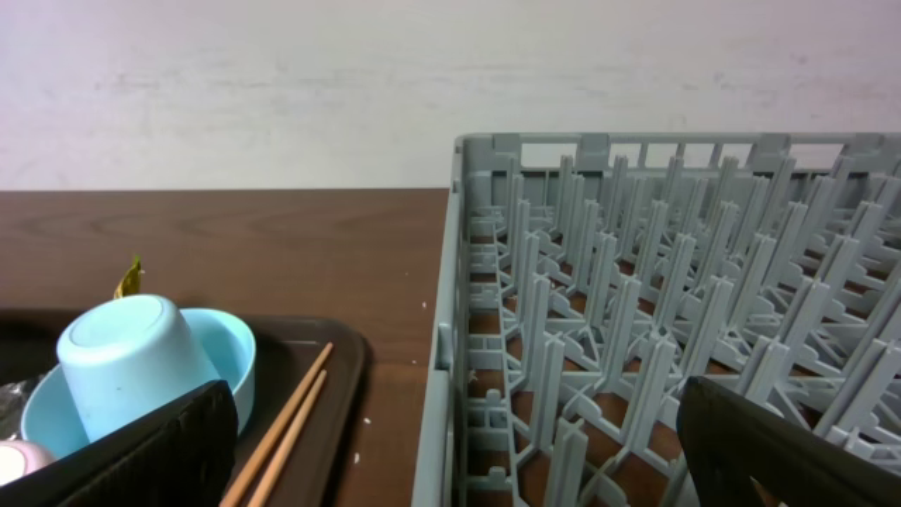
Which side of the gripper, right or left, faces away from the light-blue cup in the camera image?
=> right
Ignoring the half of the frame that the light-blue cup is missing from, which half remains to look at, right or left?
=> left
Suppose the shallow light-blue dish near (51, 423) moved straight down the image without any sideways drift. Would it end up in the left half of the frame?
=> yes
